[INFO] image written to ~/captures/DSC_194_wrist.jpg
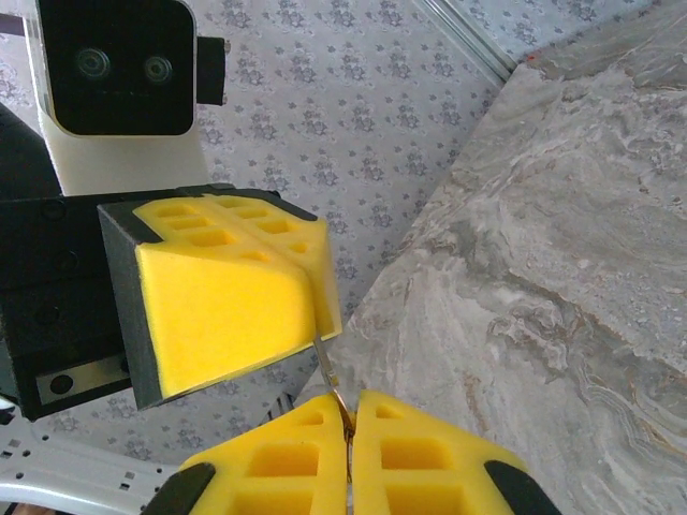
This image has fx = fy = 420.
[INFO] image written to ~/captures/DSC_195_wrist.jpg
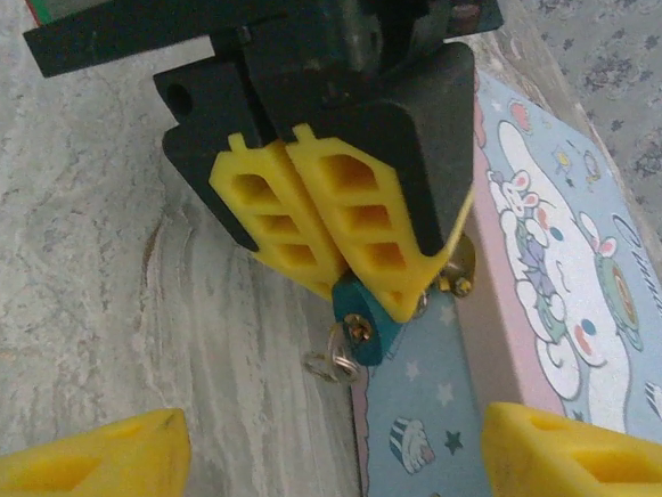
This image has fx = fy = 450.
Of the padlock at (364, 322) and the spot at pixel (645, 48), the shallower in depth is the padlock at (364, 322).
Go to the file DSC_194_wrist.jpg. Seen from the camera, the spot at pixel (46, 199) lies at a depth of 11.7 centimeters.
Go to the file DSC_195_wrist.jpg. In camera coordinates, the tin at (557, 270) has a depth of 15.0 centimeters.
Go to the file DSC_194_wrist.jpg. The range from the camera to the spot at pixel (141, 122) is 13.5 centimeters.
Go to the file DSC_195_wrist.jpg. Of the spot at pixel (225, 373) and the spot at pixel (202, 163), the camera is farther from the spot at pixel (225, 373).
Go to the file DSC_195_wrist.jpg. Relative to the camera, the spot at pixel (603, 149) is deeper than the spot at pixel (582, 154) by 27.4 centimeters.
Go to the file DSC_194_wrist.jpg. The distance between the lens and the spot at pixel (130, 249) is 9.2 centimeters.
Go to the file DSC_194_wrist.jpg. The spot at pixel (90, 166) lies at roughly 13.6 centimeters from the camera.
